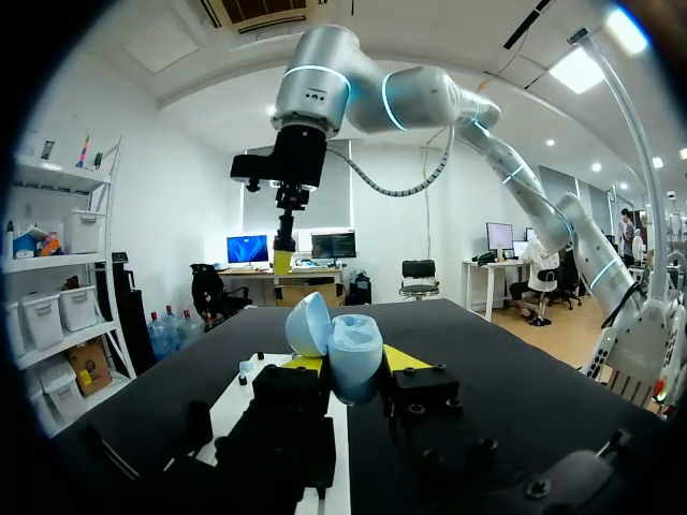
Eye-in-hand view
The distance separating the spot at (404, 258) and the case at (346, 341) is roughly 2.89 meters.
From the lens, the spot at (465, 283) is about 2.62 meters away.
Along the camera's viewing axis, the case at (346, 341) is 0.10 meters out.
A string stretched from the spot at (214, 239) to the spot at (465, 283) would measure 3.33 meters.
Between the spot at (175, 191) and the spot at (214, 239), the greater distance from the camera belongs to the spot at (214, 239).
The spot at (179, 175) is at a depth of 1.86 meters.
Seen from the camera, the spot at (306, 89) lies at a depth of 0.21 meters.
